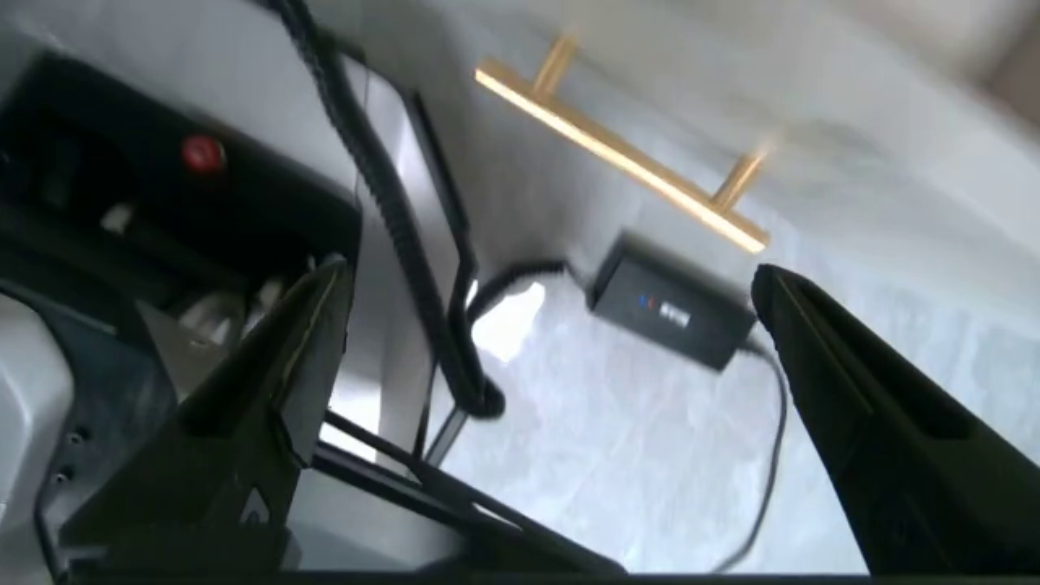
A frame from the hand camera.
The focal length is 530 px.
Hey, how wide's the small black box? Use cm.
A grasp on the small black box requires a jaw opening of about 11.1 cm.
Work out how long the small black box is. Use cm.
Based on the photo, the length of the small black box is estimated at 22.3 cm.
